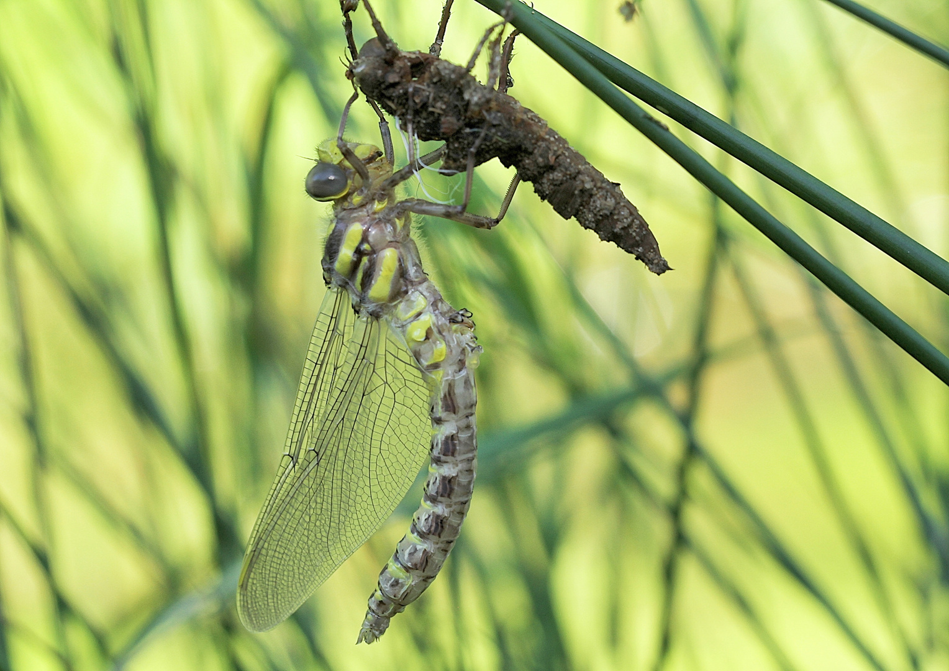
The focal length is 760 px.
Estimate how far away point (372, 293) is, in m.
0.081
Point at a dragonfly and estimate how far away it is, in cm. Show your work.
Position in the image: (370, 399)
Edge pixels: (359, 639), (385, 126)
Size in the image = √((385 - 359)² + (639 - 126)²) = 514 px
True size ≈ 5.7 cm
Depth = focal length · true size / size in the image = 760 · 5.7 / 514 = 8.4 cm
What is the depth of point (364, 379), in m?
0.087
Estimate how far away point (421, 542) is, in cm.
7.9
